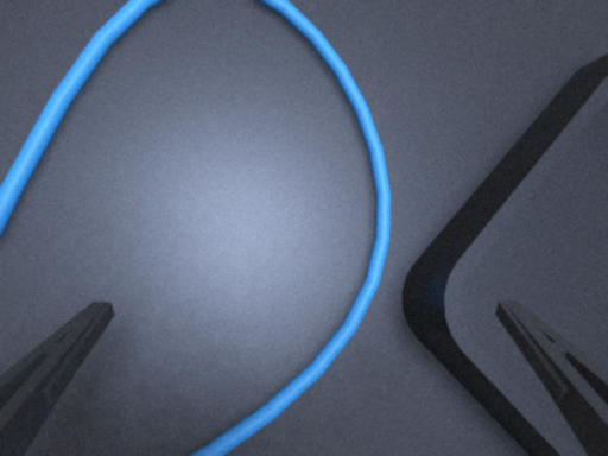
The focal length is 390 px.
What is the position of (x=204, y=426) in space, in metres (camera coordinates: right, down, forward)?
(-0.040, 0.080, 0.158)

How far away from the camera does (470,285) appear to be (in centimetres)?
19.4

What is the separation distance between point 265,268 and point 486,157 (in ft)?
0.433

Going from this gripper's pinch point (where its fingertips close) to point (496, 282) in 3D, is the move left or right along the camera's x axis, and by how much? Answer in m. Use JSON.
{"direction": "right", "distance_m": 0.097}

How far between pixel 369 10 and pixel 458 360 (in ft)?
0.568

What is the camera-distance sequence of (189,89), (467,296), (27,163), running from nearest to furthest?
(27,163) < (189,89) < (467,296)

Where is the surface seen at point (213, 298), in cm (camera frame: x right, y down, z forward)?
(-3.8, 3.0, 16.4)

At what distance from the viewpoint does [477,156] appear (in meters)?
0.208

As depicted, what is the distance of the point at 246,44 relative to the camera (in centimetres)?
18.1

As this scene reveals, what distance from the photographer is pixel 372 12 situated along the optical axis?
0.201 metres

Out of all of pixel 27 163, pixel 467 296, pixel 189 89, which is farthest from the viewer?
pixel 467 296

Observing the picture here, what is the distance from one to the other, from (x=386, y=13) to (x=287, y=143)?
0.295ft

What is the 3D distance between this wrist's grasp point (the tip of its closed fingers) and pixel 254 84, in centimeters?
11.3

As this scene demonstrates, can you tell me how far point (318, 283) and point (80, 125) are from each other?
4.67 inches

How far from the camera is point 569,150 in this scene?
0.725 feet

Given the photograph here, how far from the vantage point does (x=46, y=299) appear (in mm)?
148

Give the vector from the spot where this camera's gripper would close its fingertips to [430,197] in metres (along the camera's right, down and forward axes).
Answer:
(0.063, -0.038, 0.084)

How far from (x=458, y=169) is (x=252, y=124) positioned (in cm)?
10.8

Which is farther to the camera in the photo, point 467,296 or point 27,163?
point 467,296

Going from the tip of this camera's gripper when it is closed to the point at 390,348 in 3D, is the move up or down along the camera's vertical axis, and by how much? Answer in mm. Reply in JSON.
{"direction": "down", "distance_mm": 33}

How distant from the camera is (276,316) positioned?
0.559 feet

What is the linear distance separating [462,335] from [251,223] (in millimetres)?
98

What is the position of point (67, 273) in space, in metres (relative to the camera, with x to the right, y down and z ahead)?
(-0.091, 0.018, 0.151)

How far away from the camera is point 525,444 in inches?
7.34

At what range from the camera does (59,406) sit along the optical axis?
0.146m

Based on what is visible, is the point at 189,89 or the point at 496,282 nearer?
the point at 189,89
